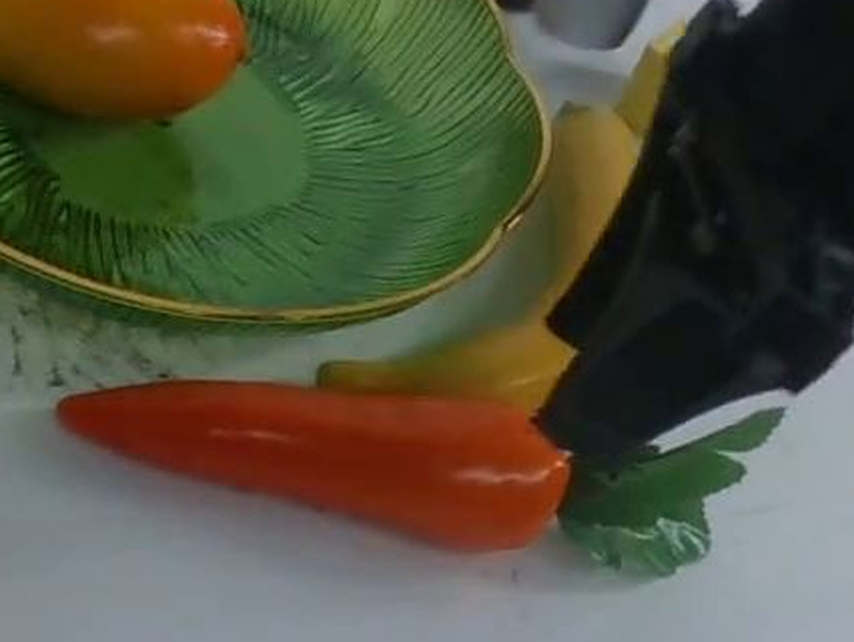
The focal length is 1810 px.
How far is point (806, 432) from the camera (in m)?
0.627
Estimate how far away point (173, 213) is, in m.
0.571
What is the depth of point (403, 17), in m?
0.647
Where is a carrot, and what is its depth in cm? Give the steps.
Location: (434, 466)
Edge pixels: (102, 446), (570, 482)
Apparent size = sqrt((570 - 102)^2 + (482 - 446)^2) = 469 px
Actual size: about 13.1 cm
Distance = focal length * actual size / apparent size = 1810 * 13.1 / 469 = 50.6 cm
